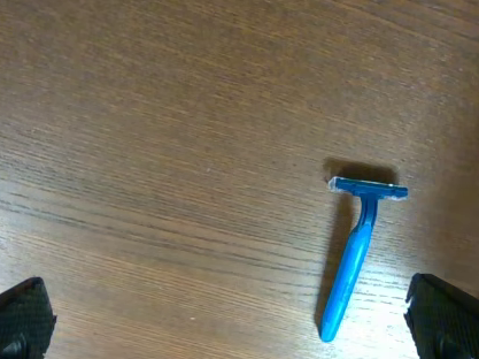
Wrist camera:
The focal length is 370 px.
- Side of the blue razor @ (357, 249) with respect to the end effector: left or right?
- right
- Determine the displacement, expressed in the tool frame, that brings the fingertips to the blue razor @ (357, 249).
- right: 7.1cm, then down: 6.4cm, then forward: 9.9cm
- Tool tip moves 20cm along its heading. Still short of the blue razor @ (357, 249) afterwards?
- no
